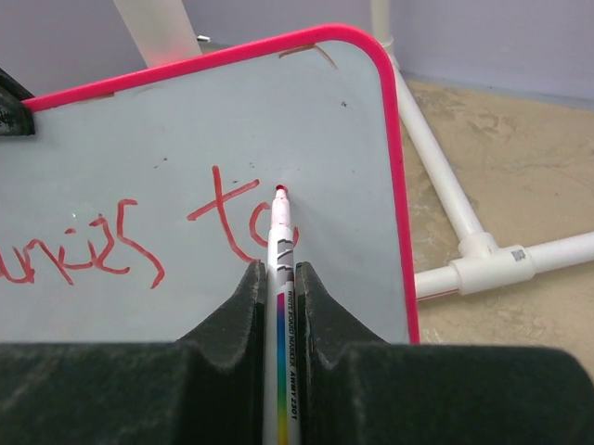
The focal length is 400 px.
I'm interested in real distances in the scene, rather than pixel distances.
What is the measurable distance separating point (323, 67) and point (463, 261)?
0.27 m

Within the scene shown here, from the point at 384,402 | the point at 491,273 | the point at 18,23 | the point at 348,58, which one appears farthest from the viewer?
the point at 18,23

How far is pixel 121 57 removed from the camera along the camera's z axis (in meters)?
0.71

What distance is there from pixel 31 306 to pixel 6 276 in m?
0.02

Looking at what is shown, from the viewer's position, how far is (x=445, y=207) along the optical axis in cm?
43.3

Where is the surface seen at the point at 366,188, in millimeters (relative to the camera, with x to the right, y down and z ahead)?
(32, -16, 188)

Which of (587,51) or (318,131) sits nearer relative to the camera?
(318,131)

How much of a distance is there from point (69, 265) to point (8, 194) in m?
0.05

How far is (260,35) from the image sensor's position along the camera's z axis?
0.71 m

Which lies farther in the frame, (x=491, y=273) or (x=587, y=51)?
(x=587, y=51)

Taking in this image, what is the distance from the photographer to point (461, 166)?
478mm

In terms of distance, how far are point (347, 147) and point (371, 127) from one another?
0.01 metres

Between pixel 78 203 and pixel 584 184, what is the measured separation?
478mm

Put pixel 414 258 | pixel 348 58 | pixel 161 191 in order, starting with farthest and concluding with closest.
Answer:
1. pixel 414 258
2. pixel 161 191
3. pixel 348 58

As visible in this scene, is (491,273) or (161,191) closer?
(161,191)

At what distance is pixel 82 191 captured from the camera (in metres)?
0.20

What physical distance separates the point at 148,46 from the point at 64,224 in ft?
0.34

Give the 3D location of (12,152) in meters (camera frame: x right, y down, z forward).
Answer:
(-0.136, -0.033, 0.188)

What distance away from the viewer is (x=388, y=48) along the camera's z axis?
57.2 cm

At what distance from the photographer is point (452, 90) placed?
21.97 inches

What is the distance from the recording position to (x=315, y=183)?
0.19 m

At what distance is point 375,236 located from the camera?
200 millimetres

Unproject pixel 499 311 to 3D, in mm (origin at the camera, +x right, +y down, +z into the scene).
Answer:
(186, 82, 371)
